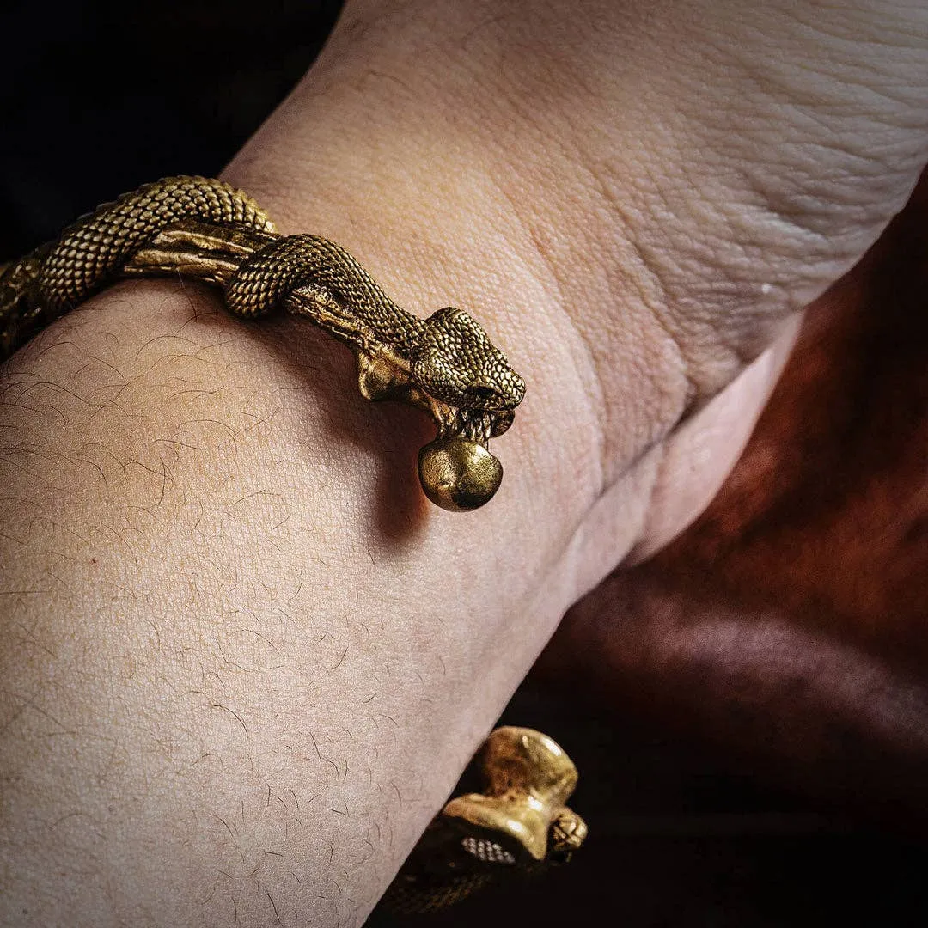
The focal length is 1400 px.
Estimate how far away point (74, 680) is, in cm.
13.0
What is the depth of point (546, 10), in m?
0.179
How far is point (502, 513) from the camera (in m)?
0.169
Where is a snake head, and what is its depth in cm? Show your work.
Location: (467, 375)
Edge pixels: (431, 314), (501, 433)
Apparent size = √((501 - 431)² + (433 - 314)²) = 138 px
Physical size ≈ 1.5 cm
Depth = focal length · physical size / apparent size = 1400 · 1.5 / 138 = 15.2 cm
